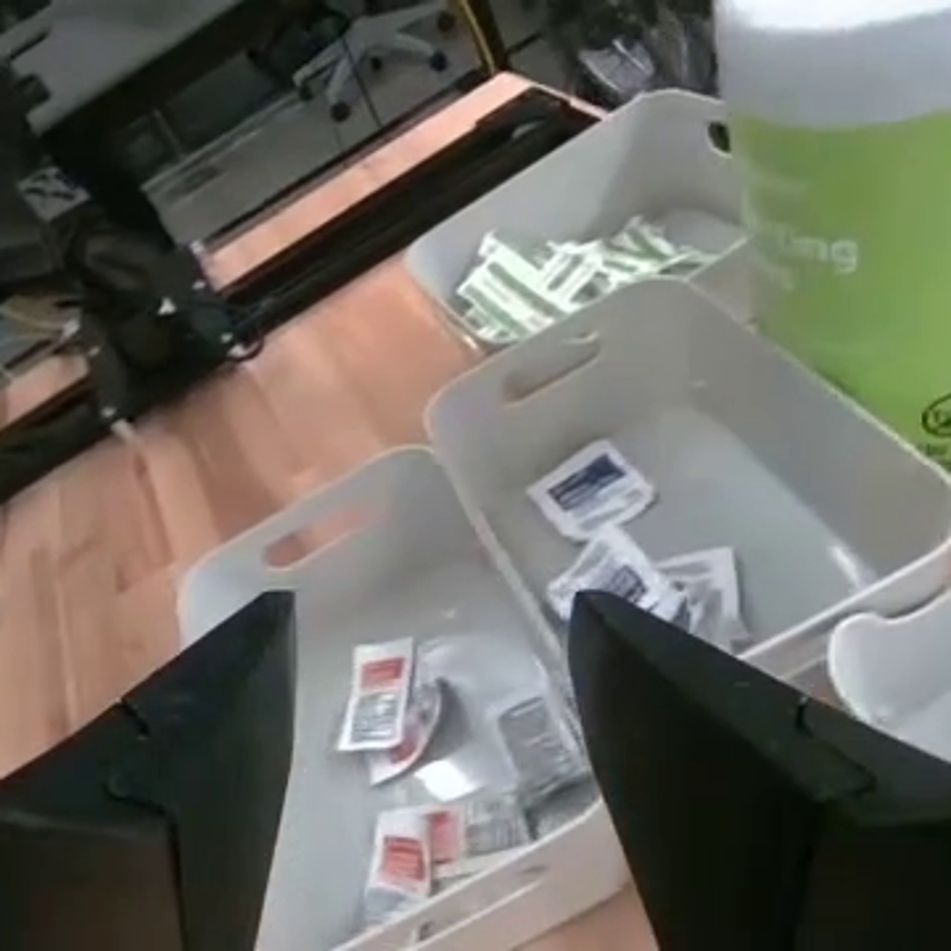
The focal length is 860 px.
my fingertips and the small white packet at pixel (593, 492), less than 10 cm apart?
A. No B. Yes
A
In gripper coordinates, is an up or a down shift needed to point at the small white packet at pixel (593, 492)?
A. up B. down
B
